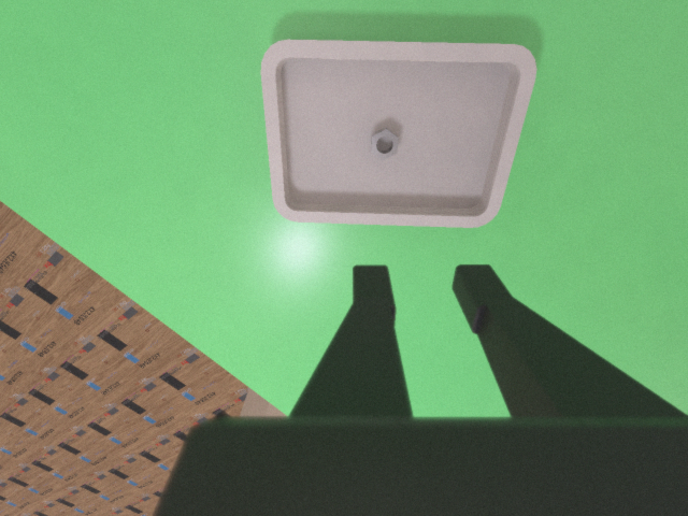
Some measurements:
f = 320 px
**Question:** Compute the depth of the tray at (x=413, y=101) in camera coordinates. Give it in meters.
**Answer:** 0.194 m

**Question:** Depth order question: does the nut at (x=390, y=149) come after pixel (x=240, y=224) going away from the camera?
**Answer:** no

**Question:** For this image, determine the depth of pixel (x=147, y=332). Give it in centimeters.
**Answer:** 154.0 cm

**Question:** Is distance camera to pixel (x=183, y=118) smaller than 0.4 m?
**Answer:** yes

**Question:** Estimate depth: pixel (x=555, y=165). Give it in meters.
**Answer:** 0.212 m

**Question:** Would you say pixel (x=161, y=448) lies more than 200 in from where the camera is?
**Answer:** no

